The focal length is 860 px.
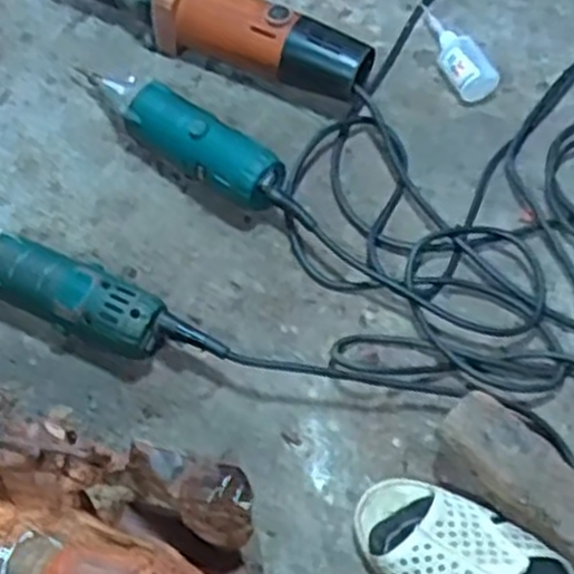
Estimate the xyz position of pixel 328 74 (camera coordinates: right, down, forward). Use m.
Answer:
(0.036, -0.185, 0.759)

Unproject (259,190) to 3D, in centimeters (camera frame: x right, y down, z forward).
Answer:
(-2.3, -7.9, 70.0)

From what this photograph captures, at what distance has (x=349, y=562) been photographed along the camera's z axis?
605 mm

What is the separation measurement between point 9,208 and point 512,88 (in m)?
0.472

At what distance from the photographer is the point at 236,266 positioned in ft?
2.328

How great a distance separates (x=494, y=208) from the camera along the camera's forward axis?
2.487 ft

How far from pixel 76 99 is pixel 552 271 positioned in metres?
0.451

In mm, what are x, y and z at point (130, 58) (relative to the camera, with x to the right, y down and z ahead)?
(-150, -219, 830)

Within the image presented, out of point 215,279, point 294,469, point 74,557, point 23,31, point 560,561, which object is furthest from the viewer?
point 23,31

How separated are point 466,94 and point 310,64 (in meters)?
0.150

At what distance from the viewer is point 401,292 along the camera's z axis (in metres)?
0.690

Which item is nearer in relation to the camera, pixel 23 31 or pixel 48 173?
pixel 48 173

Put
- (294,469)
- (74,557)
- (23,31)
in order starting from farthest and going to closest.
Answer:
(23,31), (294,469), (74,557)

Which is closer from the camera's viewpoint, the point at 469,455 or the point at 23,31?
the point at 469,455

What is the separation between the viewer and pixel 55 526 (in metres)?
0.470

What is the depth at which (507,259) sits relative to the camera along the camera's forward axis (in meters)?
0.722

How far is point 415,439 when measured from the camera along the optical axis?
0.651 m

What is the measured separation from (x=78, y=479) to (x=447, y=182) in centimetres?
43.2

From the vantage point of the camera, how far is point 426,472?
640 millimetres

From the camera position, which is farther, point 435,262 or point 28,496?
point 435,262

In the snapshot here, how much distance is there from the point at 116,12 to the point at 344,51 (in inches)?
9.56

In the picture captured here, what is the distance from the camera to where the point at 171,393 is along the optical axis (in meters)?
0.654

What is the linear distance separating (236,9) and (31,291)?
0.316 metres
